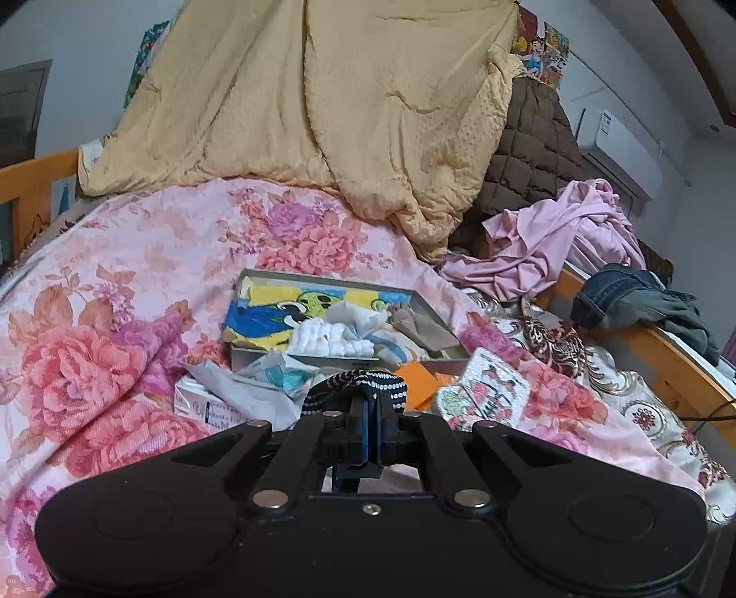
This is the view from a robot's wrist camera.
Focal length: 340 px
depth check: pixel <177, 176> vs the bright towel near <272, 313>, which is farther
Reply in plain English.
Pixel <177, 176> is the more distant one.
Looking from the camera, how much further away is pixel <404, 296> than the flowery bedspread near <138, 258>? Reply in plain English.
The gap is 29.1 cm.
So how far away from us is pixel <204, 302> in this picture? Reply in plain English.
Depth: 47.7 cm.
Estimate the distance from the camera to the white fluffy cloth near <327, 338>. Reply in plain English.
47.9 cm or so.
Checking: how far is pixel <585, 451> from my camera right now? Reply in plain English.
I'd estimate 39.0 cm.
